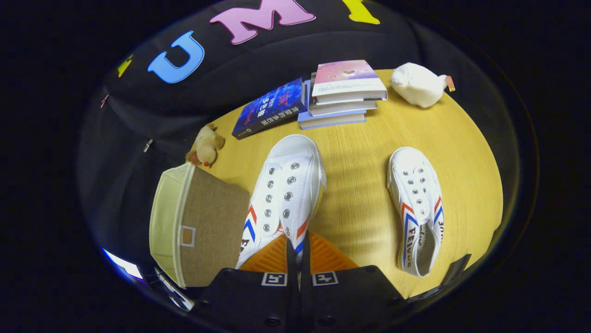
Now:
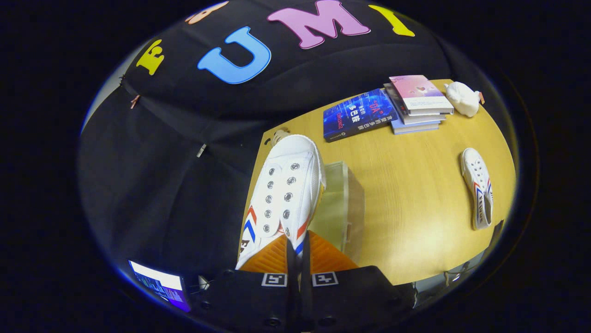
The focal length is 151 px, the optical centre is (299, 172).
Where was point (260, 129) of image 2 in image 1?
[200, 124]
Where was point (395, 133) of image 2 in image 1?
[303, 128]
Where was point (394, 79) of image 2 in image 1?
[323, 66]
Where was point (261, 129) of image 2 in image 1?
[201, 125]
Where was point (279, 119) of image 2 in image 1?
[217, 114]
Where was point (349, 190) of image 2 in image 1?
[189, 195]
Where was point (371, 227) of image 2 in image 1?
hidden
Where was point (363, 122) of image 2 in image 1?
[266, 116]
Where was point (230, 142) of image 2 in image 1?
[173, 137]
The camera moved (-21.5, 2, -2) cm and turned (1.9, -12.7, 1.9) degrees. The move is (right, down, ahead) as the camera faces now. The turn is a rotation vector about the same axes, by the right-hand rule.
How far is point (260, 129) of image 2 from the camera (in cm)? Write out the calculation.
Match in image 1: (200, 124)
Lens distortion: too large to triangulate
Estimated depth ≈ 91.6 cm
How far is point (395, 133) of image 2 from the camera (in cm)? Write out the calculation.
Match in image 1: (303, 128)
Lens distortion: too large to triangulate
Estimated depth ≈ 39.9 cm
